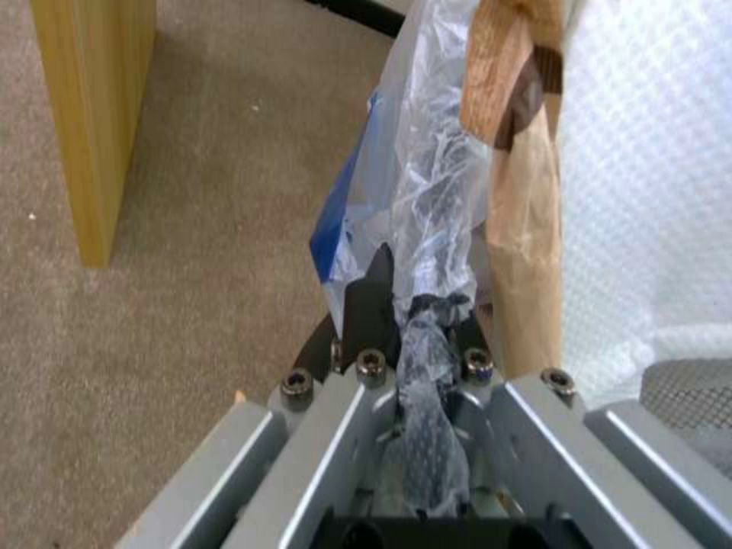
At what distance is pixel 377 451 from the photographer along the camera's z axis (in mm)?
96

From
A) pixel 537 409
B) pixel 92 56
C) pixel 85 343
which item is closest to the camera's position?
pixel 537 409

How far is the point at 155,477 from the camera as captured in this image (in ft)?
1.182

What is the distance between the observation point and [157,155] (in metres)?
0.529

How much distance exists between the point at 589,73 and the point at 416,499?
119 mm

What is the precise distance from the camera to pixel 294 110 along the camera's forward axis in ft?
2.295

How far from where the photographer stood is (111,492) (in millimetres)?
341

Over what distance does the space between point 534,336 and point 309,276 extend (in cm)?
44.6

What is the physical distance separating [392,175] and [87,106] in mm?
311

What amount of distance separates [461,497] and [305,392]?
4.4cm

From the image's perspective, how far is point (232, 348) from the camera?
0.448m

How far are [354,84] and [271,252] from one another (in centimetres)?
43.2

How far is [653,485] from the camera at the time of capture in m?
0.071

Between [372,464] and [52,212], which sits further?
[52,212]

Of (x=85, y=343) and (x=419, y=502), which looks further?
(x=85, y=343)

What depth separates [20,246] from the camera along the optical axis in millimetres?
406

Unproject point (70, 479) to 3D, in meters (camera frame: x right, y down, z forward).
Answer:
(-0.267, 0.138, 0.333)

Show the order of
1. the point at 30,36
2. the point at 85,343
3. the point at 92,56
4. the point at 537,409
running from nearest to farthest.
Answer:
1. the point at 537,409
2. the point at 92,56
3. the point at 85,343
4. the point at 30,36

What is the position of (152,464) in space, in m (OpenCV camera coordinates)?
(-0.210, 0.139, 0.364)

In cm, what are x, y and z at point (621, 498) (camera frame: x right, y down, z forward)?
(4.5, 2.9, 6.4)

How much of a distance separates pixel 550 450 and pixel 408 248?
6.0 centimetres

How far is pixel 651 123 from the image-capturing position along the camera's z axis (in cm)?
12.7

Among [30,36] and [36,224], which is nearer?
[36,224]
